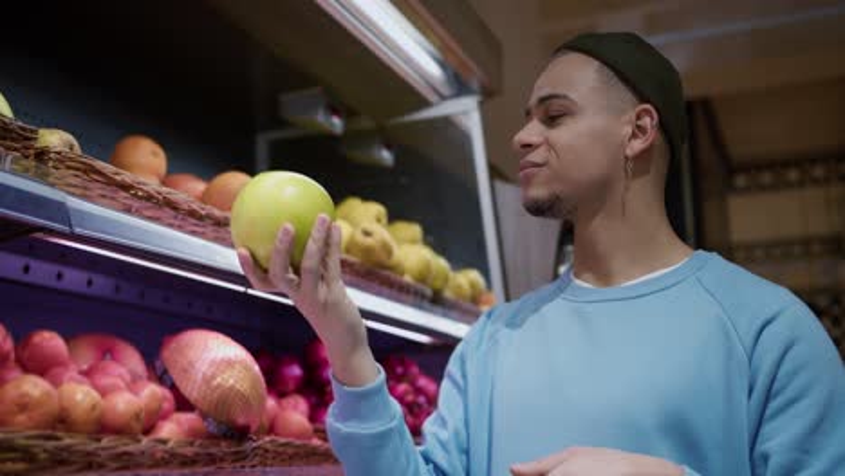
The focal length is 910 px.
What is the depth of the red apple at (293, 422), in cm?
182.1
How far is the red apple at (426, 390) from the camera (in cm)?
250.6
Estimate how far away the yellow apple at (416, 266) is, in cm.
246.9
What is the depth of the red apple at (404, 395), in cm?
238.1
